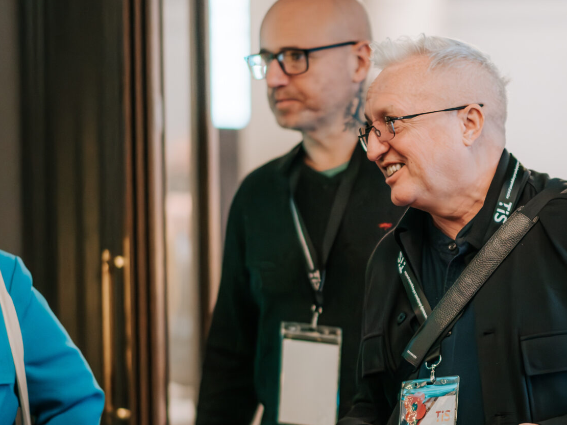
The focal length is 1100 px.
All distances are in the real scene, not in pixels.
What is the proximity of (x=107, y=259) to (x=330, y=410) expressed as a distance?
94 centimetres

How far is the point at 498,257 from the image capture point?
1.85 metres

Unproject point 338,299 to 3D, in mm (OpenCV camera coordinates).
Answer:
(118, 188, 2373)

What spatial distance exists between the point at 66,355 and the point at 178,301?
164 centimetres

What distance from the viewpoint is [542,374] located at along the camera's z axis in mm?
1791

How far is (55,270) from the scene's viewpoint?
3.08 metres

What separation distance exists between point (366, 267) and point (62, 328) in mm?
634

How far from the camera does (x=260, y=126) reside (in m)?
5.10

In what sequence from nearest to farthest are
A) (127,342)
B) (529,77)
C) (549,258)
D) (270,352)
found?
(549,258), (270,352), (127,342), (529,77)

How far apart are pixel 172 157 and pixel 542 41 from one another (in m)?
6.51

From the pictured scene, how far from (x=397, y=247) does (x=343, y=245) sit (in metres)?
0.37

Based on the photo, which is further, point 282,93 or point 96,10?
point 96,10

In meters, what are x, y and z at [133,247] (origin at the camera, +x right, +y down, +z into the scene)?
(-0.41, 0.10, 3.03)

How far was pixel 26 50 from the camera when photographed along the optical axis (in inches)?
123

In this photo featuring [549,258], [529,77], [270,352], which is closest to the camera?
[549,258]

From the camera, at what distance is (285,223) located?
246 centimetres

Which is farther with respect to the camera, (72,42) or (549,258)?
(72,42)

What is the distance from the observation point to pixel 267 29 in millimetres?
2537

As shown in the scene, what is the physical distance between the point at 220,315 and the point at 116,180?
0.65 m

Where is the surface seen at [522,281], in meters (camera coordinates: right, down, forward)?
(0.40, 0.12, 1.83)

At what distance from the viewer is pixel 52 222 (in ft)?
10.1

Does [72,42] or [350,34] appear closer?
[350,34]

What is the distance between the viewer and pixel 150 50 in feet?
10.1
